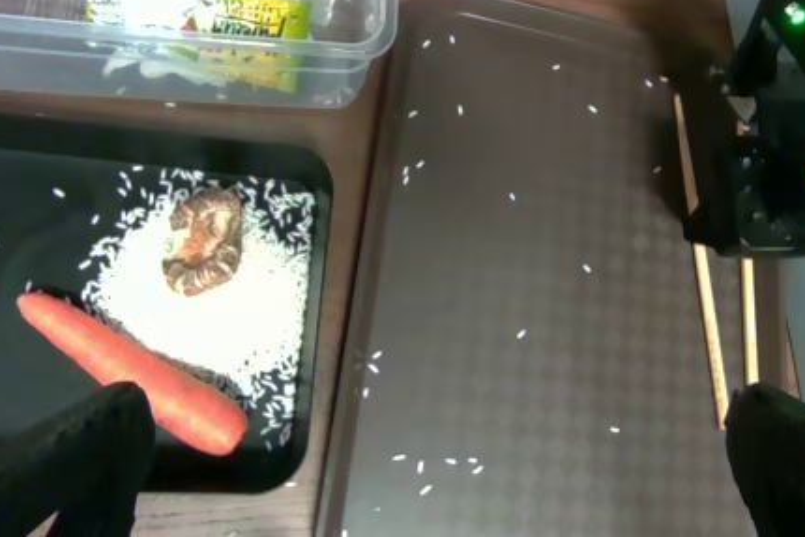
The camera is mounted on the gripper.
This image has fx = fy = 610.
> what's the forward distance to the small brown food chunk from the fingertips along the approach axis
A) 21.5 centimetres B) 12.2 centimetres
A) 21.5 centimetres
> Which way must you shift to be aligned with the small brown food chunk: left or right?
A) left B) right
A) left
